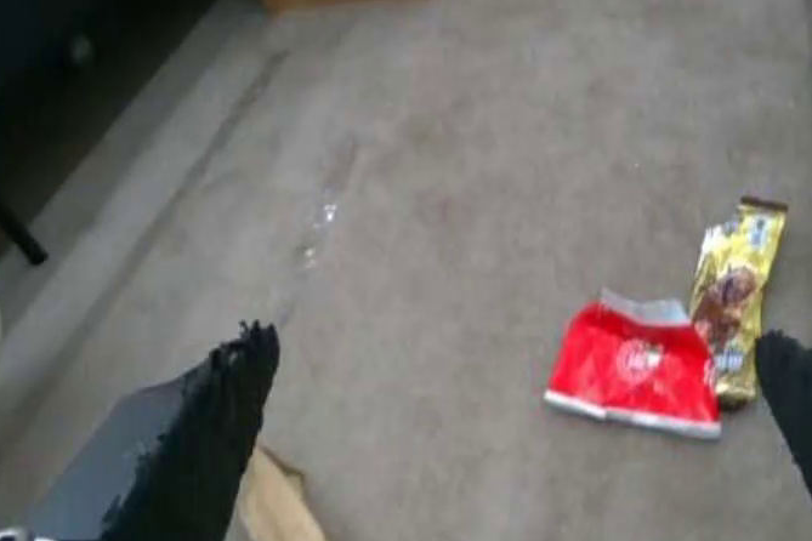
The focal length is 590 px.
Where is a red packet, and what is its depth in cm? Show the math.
Location: (635, 364)
Edges: (562, 345), (714, 374)
Size in pixels = √((714 - 562)² + (374 - 345)²) = 155 px
Actual size ≈ 14.7 cm
Depth = focal length × actual size / size in pixels = 590 × 14.7 / 155 = 56.0 cm
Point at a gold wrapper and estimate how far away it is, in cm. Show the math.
Location: (739, 249)
Edges: (716, 392), (748, 198)
Size in pixels = √((748 - 716)² + (392 - 198)²) = 197 px
Actual size ≈ 19.3 cm
Depth = focal length × actual size / size in pixels = 590 × 19.3 / 197 = 57.8 cm
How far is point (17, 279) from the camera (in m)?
0.985
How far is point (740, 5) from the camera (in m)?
0.935
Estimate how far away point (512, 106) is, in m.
0.928
